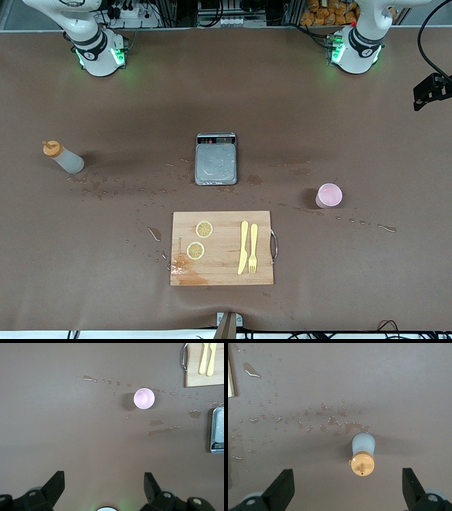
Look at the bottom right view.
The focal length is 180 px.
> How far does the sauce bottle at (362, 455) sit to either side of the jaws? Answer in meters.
0.017 m right to line up with the sauce bottle at (362, 455).
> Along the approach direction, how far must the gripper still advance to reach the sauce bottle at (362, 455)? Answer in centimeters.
About 24.4 cm.
